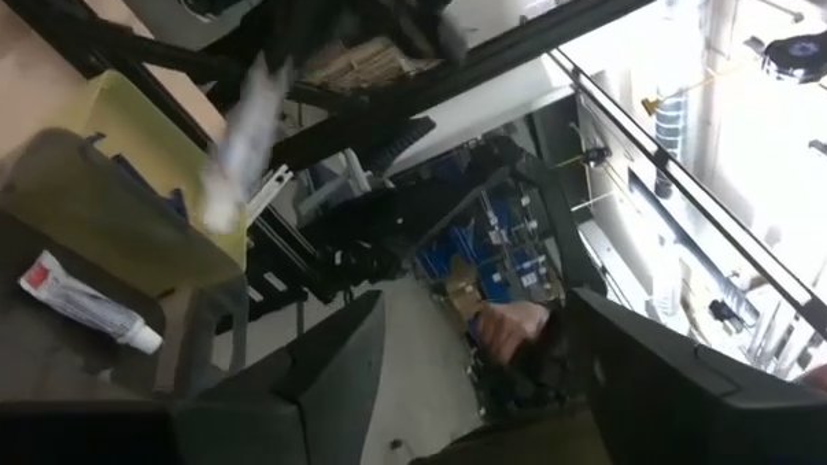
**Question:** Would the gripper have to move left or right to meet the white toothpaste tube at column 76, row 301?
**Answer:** Left.

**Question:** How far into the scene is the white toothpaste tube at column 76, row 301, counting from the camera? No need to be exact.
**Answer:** 31 centimetres.

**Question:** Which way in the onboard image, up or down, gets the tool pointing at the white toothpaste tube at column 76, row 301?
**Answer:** Down.

